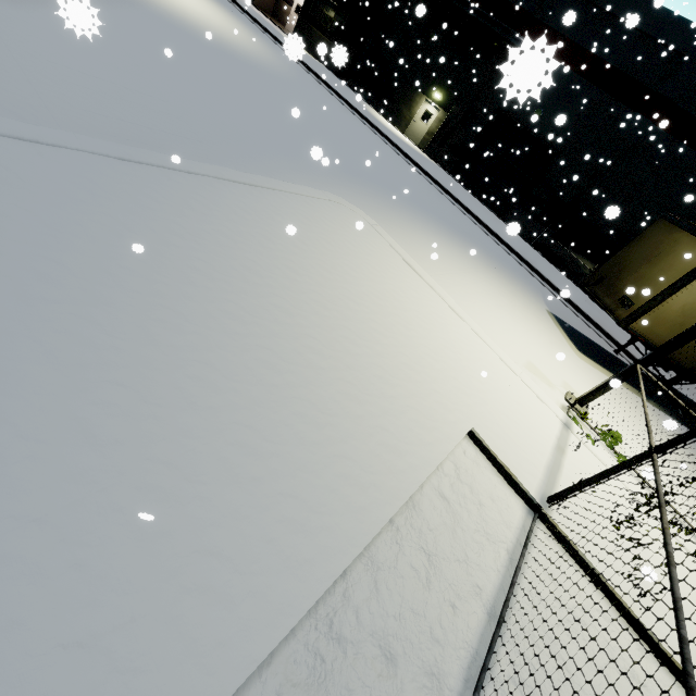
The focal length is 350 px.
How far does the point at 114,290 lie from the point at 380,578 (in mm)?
3127

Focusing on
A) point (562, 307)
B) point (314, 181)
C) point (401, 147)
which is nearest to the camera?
point (314, 181)

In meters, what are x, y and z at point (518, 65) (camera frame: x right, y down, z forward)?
(0.53, -0.89, 1.09)

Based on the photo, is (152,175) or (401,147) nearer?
(152,175)

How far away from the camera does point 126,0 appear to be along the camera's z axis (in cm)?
1014

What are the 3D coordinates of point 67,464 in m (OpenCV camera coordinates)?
(-1.58, 0.66, 1.96)

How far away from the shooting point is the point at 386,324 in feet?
16.4

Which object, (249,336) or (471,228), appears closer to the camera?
(249,336)

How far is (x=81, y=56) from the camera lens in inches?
241

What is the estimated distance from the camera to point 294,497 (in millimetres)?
2551

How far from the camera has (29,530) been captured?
1717mm

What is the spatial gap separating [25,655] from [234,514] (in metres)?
1.02

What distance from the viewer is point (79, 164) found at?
3.73 m

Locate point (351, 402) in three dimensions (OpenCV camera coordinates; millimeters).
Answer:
(39, 558, 3533)

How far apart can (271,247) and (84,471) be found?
3465 millimetres

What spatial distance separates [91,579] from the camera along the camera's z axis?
171 cm

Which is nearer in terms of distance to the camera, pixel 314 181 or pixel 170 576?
pixel 170 576

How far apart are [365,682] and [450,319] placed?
5315 mm

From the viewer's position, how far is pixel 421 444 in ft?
12.1

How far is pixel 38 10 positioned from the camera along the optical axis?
21.2 feet

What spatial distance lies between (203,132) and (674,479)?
12352mm

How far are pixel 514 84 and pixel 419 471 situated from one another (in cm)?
307

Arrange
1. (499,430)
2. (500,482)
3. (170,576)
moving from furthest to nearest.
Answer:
(499,430), (500,482), (170,576)
